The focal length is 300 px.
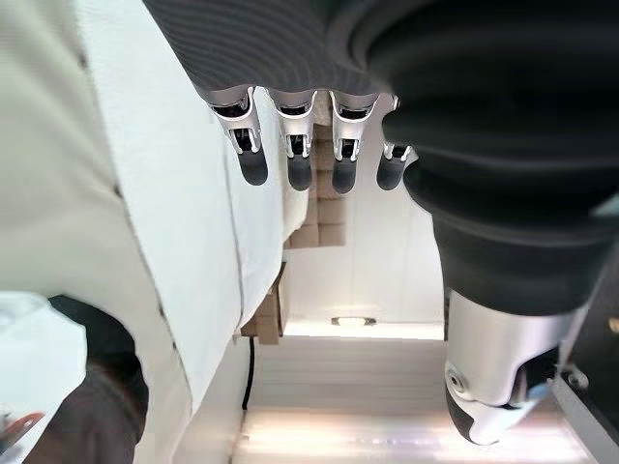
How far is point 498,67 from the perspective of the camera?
0.049m

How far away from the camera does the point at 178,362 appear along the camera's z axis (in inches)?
24.22

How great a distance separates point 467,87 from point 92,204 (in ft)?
1.506

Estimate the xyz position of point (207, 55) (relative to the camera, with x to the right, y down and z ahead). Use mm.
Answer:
(-29, -51, 80)

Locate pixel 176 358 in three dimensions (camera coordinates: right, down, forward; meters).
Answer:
(-0.282, 0.217, 0.611)

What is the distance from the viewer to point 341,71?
0.257 ft

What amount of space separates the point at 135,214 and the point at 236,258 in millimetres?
417

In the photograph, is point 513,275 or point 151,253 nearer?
point 513,275

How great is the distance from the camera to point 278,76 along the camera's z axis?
8.4cm

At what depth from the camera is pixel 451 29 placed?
4.9 centimetres

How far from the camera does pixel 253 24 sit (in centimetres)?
7.0

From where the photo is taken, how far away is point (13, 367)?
0.207m

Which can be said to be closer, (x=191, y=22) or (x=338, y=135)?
(x=191, y=22)

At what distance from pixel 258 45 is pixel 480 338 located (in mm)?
90

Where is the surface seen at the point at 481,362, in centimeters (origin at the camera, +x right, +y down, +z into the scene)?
(4.3, 2.9, 7.9)

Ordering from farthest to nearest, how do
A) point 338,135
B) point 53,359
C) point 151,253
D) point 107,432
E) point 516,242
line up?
1. point 151,253
2. point 107,432
3. point 53,359
4. point 338,135
5. point 516,242

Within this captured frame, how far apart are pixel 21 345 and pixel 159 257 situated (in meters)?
0.314

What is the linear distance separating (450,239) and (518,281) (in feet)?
0.051

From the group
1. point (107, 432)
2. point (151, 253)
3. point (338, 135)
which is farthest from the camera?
point (151, 253)

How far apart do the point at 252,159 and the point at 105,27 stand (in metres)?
0.423

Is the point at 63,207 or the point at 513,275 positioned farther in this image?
the point at 63,207

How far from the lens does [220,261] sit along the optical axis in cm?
76.2

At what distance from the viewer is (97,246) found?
39.4 cm
